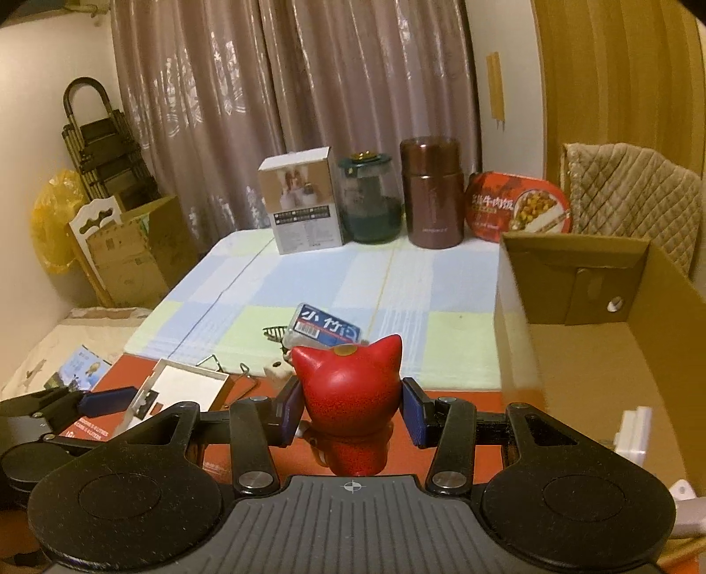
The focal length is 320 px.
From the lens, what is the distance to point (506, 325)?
0.299 metres

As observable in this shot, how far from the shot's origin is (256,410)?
8.8 centimetres

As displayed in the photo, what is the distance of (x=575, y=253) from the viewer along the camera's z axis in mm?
311

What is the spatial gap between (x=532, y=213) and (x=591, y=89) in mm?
329

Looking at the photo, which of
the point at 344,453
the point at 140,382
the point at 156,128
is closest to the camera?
the point at 344,453

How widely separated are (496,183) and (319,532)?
60.9 centimetres

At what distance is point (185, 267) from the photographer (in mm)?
1251

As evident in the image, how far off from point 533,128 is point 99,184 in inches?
74.55

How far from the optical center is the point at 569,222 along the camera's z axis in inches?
18.20

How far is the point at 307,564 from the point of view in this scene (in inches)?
1.47

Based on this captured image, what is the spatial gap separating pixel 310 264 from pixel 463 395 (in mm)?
384

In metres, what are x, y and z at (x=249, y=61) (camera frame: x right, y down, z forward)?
(-0.483, -1.148, 1.182)

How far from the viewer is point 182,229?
1219 mm

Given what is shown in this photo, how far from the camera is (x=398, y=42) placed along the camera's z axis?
40.65 inches

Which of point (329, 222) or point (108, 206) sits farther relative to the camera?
point (108, 206)

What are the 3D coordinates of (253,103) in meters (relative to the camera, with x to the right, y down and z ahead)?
(-0.470, -0.969, 1.311)

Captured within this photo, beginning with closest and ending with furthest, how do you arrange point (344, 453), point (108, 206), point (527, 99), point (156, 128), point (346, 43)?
point (344, 453)
point (527, 99)
point (346, 43)
point (108, 206)
point (156, 128)

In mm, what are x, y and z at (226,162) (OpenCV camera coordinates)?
(-653, -750, 1518)

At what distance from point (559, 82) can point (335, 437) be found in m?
0.712

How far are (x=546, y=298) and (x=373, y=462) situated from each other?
332mm

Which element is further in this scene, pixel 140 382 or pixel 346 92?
pixel 346 92

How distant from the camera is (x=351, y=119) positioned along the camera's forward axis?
4.319 feet

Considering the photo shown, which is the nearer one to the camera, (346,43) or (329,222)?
(329,222)
